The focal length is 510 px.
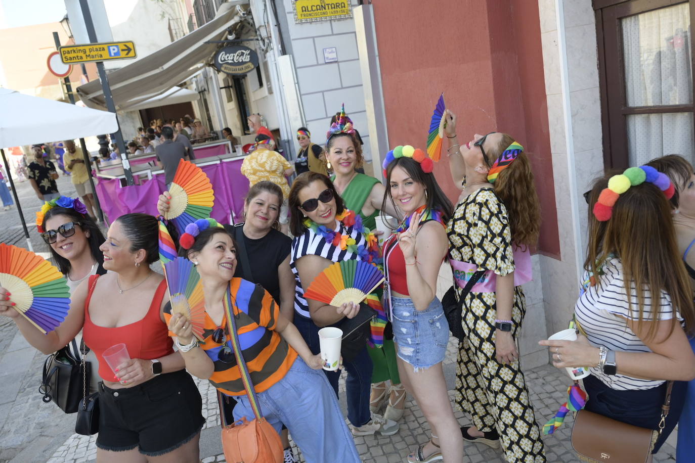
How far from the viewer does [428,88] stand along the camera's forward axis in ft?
15.1

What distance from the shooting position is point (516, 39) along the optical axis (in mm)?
3557

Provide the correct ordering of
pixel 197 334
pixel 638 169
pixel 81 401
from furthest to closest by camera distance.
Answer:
pixel 81 401 > pixel 197 334 > pixel 638 169

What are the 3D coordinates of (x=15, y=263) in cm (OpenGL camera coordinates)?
(-139, -13, -212)

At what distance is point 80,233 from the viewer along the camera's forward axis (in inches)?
108

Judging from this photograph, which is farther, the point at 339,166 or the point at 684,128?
the point at 339,166

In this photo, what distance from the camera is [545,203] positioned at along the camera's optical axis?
364 centimetres

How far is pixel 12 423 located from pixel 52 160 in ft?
97.8

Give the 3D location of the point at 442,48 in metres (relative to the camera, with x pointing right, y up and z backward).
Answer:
(0.79, 1.53, -4.21)

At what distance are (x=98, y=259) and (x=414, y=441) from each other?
224 cm

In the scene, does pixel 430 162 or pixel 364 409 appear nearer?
pixel 430 162

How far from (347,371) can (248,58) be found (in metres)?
9.38

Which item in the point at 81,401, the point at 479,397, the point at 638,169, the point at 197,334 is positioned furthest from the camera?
the point at 479,397

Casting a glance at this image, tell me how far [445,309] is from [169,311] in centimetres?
147

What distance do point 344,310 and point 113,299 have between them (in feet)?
3.60

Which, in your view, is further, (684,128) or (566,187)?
(566,187)

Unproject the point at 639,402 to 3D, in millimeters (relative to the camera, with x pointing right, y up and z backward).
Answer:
(1132, -662, -1958)

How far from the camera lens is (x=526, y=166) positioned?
8.53 ft

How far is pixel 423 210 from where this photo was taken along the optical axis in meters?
2.55

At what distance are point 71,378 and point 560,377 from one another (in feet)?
10.5

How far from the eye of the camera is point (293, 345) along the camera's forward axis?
2428mm

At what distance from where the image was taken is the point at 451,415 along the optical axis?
2615mm

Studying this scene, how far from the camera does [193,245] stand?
229 cm
